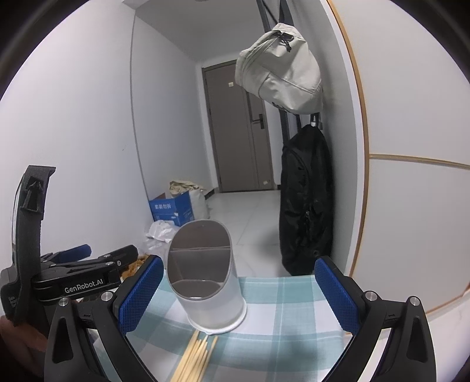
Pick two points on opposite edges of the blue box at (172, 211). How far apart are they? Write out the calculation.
Real size ≈ 21.4 cm
Edges: (169, 198), (175, 224)
Size in the image = √((175 - 169)² + (224 - 198)²) = 27 px
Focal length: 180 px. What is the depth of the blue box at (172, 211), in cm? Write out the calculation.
Depth = focal length · real size / size in the image = 180 · 21.4 / 27 = 142.7 cm
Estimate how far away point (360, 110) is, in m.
0.23
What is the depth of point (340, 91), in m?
0.26
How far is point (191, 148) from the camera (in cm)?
216.5
